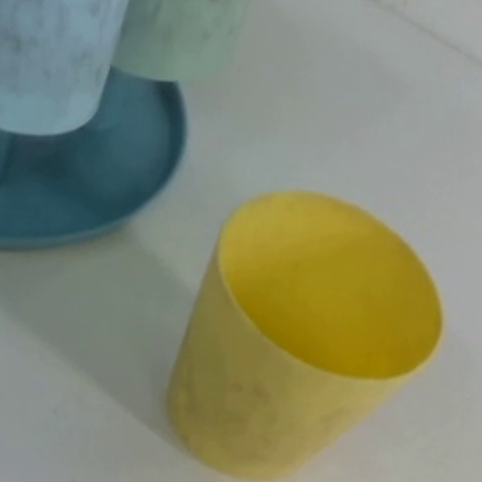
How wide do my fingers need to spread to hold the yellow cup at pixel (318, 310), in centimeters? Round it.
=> Around 7 centimeters.
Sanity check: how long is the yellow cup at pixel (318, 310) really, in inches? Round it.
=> Around 4 inches.
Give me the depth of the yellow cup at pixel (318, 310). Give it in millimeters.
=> Around 392 millimeters.
